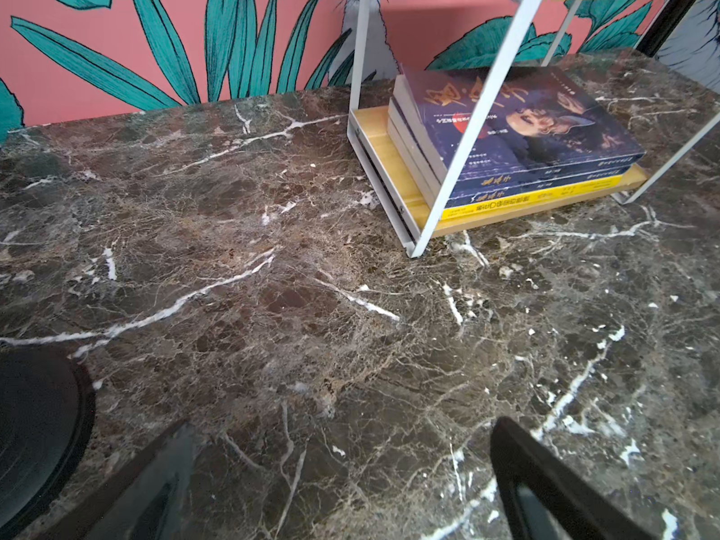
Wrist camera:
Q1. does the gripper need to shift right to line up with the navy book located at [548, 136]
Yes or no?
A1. Yes

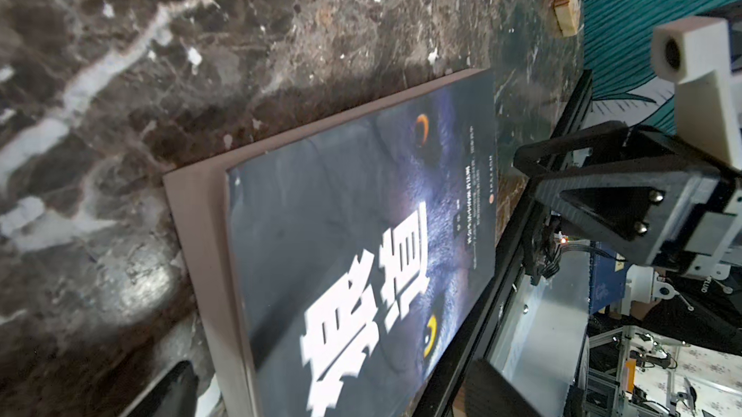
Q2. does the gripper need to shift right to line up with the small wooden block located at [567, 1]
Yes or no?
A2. Yes

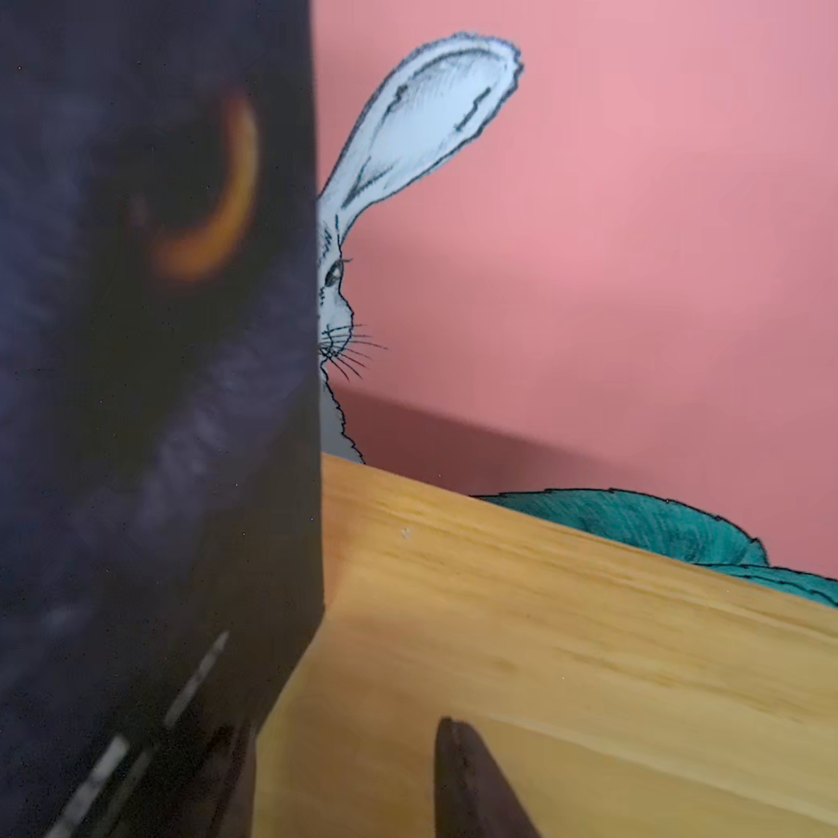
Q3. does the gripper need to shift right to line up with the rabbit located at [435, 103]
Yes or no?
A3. Yes

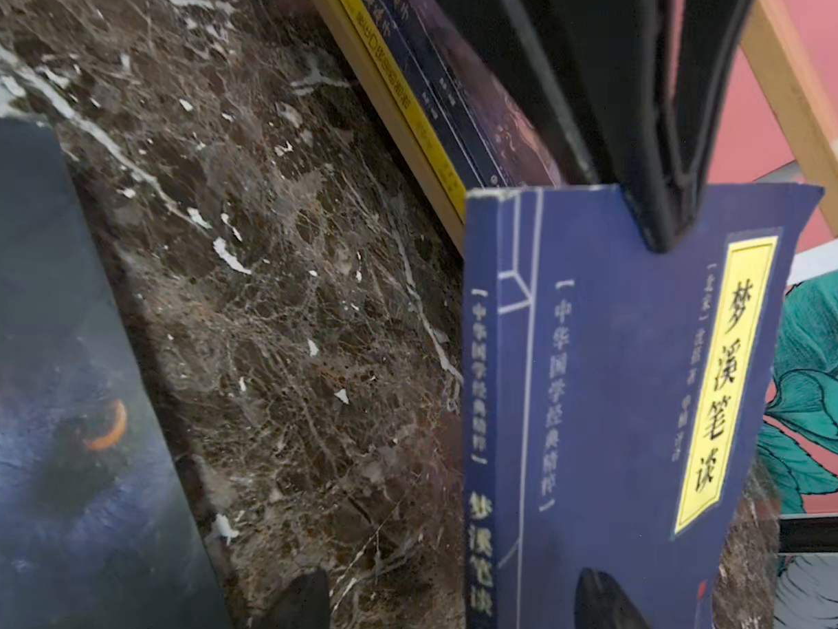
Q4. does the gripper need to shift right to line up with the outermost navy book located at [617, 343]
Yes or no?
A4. Yes

